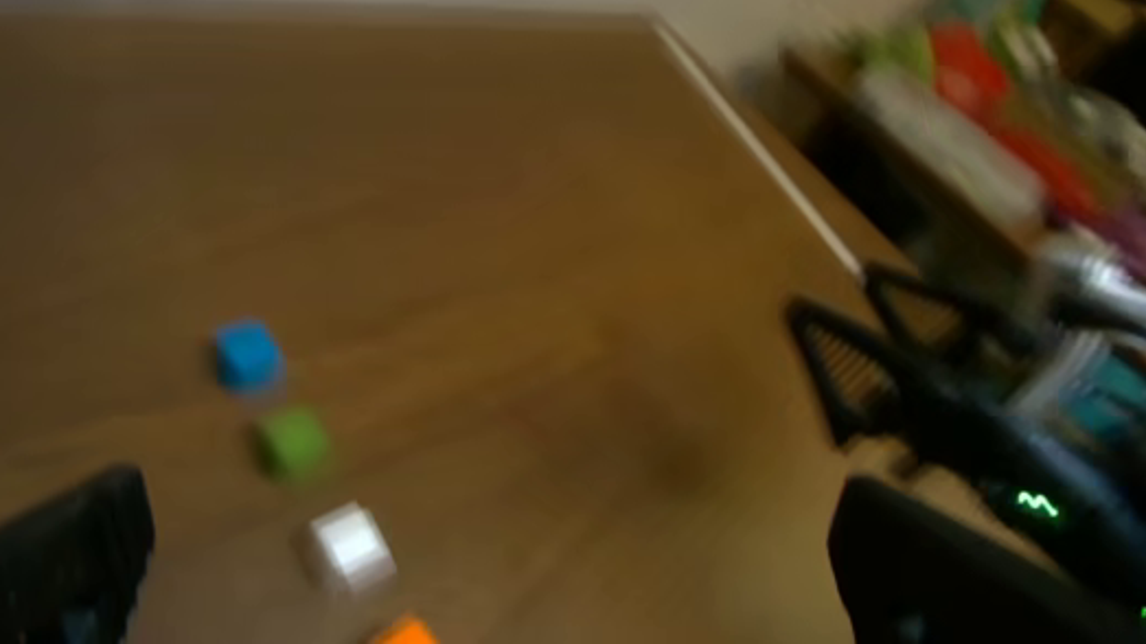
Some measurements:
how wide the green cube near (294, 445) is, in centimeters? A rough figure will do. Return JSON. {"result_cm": 4}
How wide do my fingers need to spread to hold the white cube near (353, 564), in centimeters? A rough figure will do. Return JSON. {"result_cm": 4}
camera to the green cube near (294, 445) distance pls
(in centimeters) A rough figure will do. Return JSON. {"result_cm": 40}
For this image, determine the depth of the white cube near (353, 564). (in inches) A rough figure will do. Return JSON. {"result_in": 15}
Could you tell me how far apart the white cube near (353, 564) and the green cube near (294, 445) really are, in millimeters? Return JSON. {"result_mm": 74}
